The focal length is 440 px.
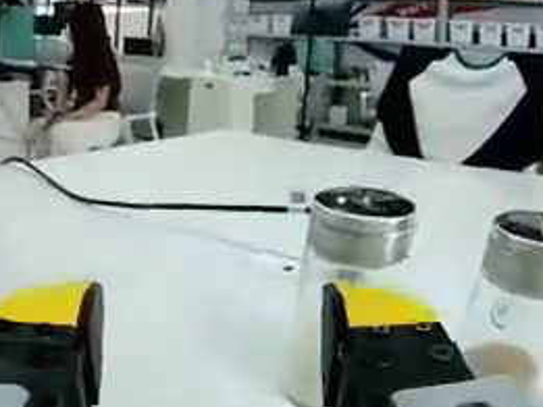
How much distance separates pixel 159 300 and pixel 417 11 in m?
5.05

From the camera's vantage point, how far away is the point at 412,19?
14.800 ft

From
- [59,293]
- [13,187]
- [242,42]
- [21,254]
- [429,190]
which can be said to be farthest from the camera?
[242,42]

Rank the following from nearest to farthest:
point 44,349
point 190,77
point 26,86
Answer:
point 44,349
point 26,86
point 190,77

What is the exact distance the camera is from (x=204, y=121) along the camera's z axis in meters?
3.41

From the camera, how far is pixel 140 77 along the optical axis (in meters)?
2.45

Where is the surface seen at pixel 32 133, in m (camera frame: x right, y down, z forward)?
(-1.184, -0.301, 1.940)

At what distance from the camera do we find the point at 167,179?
653 millimetres

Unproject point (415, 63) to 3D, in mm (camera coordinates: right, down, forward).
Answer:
(383, -346, 1065)

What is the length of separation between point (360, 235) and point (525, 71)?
89.0 centimetres

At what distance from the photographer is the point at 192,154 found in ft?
2.72

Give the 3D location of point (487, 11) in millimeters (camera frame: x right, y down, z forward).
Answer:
(2462, -1925, 4093)

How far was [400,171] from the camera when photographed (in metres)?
0.82

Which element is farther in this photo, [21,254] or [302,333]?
[21,254]

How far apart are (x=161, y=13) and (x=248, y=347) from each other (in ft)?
18.27

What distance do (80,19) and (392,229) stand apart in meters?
2.27

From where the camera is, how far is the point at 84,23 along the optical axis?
1983 millimetres

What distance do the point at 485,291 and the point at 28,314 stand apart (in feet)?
0.61

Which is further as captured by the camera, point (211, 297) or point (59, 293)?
point (211, 297)

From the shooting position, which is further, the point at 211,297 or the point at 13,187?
the point at 13,187

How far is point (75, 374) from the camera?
0.07m

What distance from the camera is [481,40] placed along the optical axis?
159.41 inches

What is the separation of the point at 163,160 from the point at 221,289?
0.44 m
